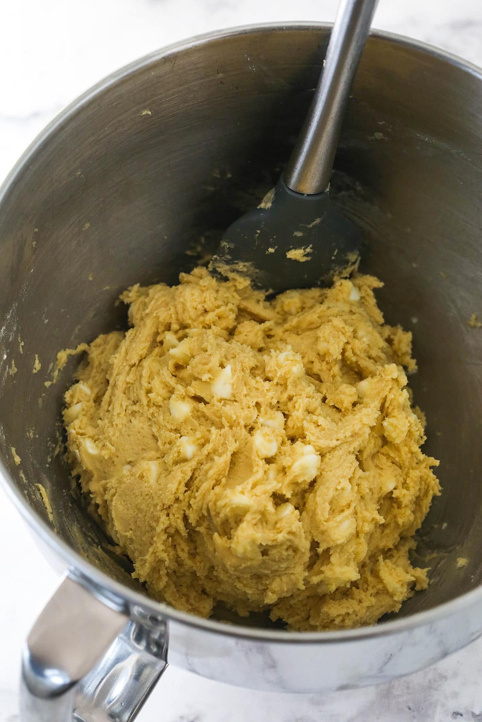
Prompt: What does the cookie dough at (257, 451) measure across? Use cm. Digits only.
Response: 16.7

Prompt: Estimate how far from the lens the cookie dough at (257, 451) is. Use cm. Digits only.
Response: 39.0

